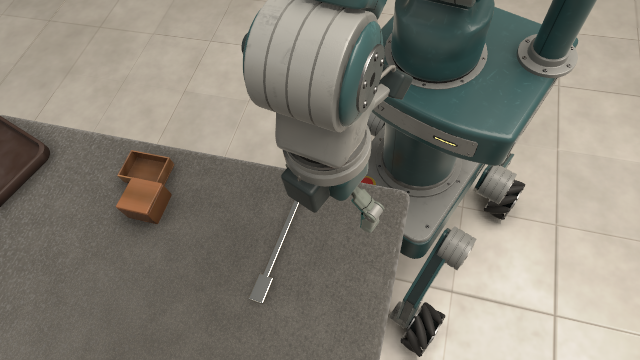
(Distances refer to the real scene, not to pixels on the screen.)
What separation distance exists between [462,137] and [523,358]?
0.90 metres

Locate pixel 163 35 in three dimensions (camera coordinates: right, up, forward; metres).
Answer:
(-0.744, 0.687, 2.034)

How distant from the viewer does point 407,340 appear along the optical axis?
120.3 cm

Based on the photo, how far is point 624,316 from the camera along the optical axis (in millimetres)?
1257

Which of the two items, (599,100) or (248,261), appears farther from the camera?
(599,100)

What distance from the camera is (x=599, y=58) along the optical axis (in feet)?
5.64

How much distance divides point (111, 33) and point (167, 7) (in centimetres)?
29.8

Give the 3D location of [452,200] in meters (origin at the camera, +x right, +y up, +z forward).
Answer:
(0.307, -0.047, 0.990)

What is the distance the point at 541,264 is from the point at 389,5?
1.30 meters

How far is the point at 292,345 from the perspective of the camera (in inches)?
24.51

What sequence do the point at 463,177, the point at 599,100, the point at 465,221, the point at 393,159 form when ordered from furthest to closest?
the point at 599,100
the point at 465,221
the point at 463,177
the point at 393,159

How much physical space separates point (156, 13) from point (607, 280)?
7.173 feet

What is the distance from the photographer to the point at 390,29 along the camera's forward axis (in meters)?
0.75

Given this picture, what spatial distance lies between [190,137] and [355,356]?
132.7cm

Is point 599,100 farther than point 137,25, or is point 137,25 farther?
point 137,25

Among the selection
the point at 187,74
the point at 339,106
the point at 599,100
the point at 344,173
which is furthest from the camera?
the point at 187,74

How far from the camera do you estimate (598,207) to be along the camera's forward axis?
1423mm

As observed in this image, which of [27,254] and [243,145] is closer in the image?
[27,254]

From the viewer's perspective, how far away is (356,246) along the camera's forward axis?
68.5 centimetres

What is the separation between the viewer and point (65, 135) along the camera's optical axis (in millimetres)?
855

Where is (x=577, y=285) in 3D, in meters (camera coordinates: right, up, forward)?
(0.789, -0.323, 1.311)

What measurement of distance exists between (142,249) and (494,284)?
1065 mm

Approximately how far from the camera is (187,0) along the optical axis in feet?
7.03
